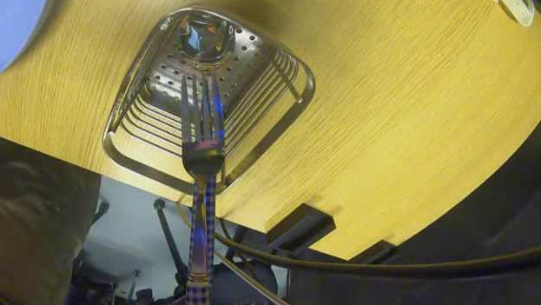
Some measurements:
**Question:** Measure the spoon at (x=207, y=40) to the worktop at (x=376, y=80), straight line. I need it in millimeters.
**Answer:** Straight line: 137mm.

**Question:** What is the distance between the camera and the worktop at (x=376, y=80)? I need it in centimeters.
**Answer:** Maybe 22.3cm.

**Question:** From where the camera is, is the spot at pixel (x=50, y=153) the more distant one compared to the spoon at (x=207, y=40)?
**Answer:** Yes.

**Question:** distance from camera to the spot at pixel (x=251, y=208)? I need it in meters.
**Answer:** Roughly 0.316m from the viewpoint.

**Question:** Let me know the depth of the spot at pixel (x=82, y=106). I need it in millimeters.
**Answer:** It's roughly 213mm from the lens.

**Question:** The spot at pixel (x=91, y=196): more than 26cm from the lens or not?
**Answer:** Yes.

